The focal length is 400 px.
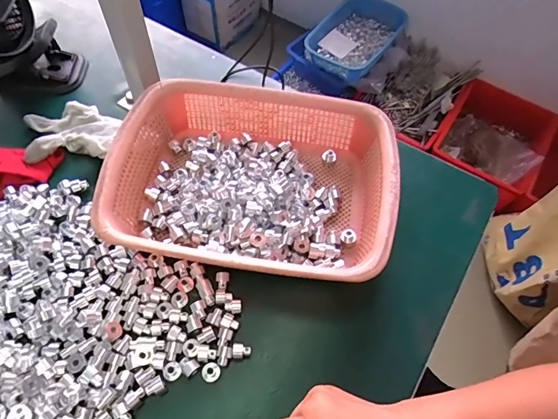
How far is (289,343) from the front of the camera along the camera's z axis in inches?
16.22

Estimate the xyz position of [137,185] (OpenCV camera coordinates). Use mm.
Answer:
(-161, -27, 458)

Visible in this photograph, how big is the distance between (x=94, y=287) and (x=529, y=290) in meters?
1.024

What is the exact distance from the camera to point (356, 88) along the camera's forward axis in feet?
4.420

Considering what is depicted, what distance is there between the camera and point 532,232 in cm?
106.1

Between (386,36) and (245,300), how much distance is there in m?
1.163

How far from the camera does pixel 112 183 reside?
41.0 centimetres

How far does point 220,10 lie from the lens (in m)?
1.479

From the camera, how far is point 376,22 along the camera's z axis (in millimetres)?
1313

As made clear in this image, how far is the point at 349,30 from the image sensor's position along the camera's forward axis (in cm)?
133.3

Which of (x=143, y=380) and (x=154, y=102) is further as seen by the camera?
(x=154, y=102)

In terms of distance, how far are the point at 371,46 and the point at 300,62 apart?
9.30 inches

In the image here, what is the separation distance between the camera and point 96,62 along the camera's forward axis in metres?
0.589

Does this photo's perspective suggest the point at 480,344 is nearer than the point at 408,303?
No

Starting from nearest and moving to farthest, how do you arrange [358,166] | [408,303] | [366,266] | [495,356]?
[366,266], [408,303], [358,166], [495,356]

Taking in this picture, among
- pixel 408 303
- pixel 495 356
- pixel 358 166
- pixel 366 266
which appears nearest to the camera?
pixel 366 266

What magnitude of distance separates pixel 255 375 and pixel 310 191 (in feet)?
0.665

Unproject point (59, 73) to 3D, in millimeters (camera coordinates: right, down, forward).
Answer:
(-310, -192, 571)

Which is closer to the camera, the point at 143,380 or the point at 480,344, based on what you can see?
the point at 143,380

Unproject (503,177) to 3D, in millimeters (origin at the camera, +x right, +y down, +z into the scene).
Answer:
(728, -103, 1310)

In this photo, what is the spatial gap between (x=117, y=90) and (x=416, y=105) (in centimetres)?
100.1

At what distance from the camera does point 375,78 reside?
128.7 centimetres

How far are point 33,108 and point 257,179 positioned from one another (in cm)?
33.7
